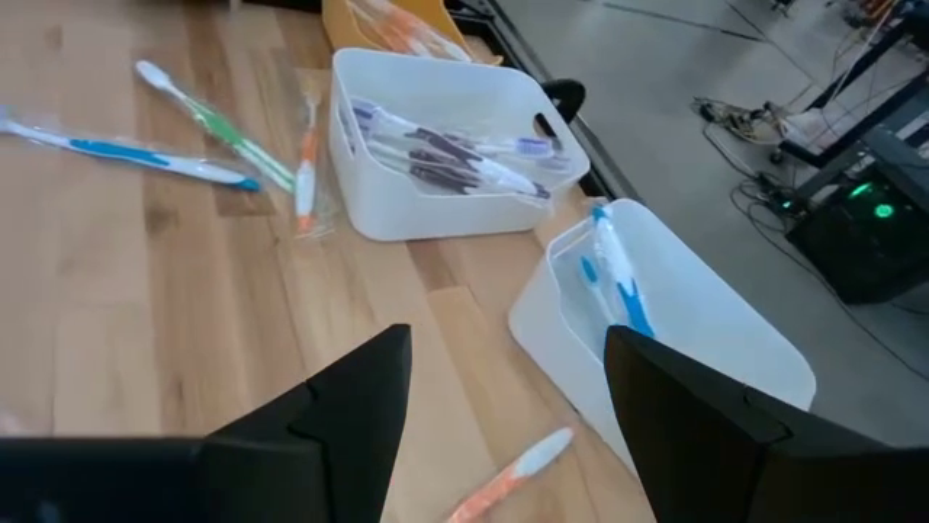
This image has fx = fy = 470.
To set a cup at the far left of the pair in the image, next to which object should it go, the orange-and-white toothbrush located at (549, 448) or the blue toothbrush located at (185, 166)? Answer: the blue toothbrush
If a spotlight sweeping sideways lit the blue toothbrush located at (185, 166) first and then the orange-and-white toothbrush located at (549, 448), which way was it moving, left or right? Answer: right
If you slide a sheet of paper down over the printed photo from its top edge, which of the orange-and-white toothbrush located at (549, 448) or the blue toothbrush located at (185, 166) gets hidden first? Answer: the blue toothbrush
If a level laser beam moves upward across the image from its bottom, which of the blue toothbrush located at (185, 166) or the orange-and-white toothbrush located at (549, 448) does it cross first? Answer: the orange-and-white toothbrush
